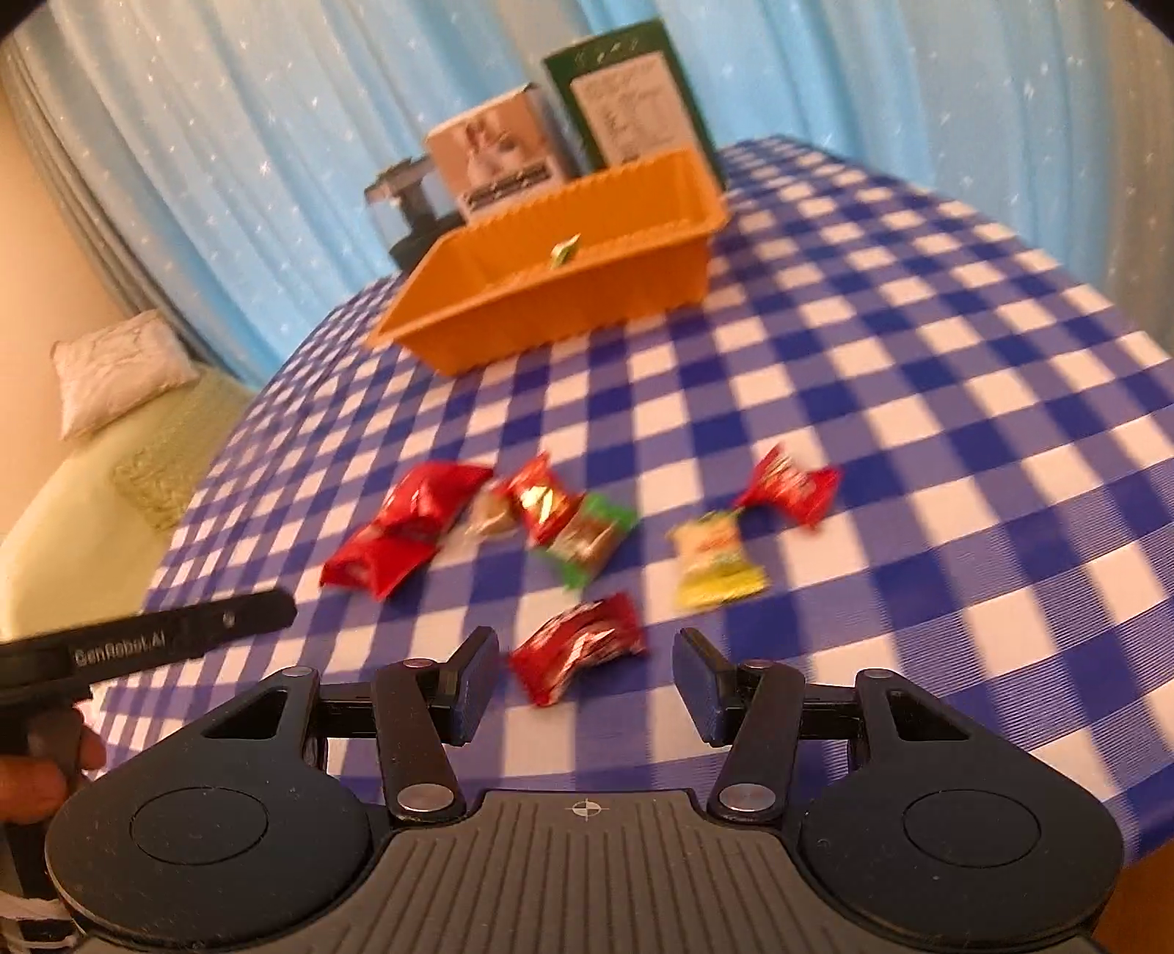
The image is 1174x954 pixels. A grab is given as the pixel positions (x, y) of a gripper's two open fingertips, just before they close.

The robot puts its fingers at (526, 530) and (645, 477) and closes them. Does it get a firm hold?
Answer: No

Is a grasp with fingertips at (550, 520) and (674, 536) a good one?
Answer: No

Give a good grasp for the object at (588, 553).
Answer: [[532, 589], [663, 498]]

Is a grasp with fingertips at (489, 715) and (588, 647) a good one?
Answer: No

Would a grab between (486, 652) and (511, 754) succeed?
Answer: No

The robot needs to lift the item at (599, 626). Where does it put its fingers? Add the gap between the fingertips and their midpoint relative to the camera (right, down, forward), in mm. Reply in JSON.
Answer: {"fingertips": [[553, 601], [625, 715]], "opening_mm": 61, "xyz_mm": [0, 53, 195]}

